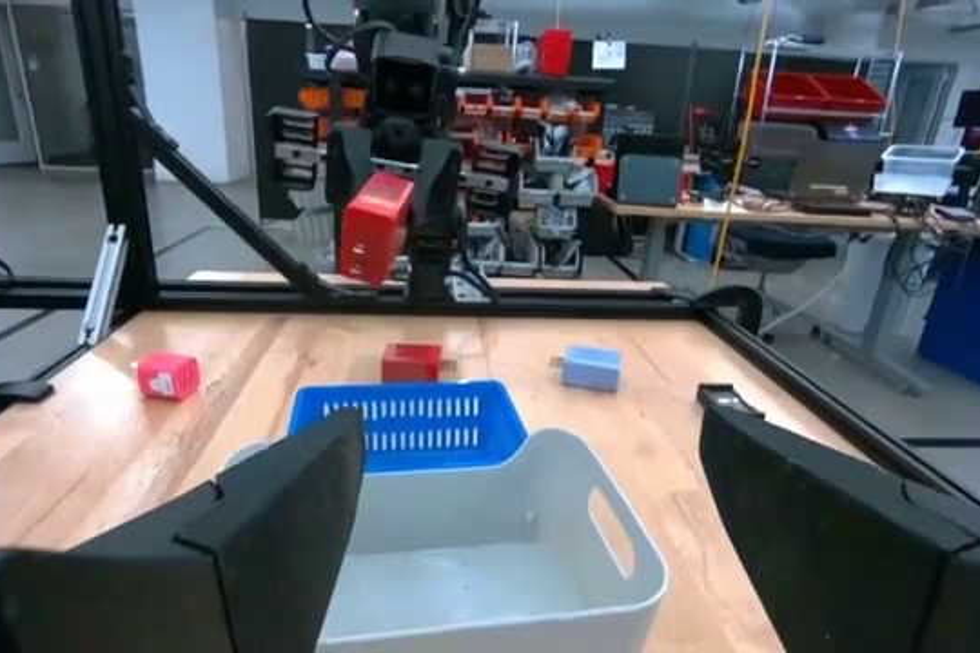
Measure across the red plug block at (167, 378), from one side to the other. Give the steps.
Real size ≈ 4.0 cm
Edges: (167, 352), (167, 398)
Size in pixels = 398 − 352 = 46 px
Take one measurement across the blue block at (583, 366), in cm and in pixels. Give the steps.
Real size ≈ 5.3 cm
Edges: (563, 364), (619, 371)
Size in pixels = √((619 − 563)² + (371 − 364)²) = 56 px
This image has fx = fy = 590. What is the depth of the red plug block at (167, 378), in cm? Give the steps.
Depth = focal length × real size ÷ size in pixels = 590 × 4.0 ÷ 46 = 51.3 cm
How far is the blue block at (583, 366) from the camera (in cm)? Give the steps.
Depth = focal length × real size ÷ size in pixels = 590 × 5.3 ÷ 56 = 55.8 cm
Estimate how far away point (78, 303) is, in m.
0.70
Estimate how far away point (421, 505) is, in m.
0.34
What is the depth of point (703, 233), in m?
3.70
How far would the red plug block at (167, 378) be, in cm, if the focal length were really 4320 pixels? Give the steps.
Depth = focal length × real size ÷ size in pixels = 4320 × 4.0 ÷ 46 = 375.7 cm
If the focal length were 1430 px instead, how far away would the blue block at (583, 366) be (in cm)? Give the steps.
Depth = focal length × real size ÷ size in pixels = 1430 × 5.3 ÷ 56 = 135.3 cm
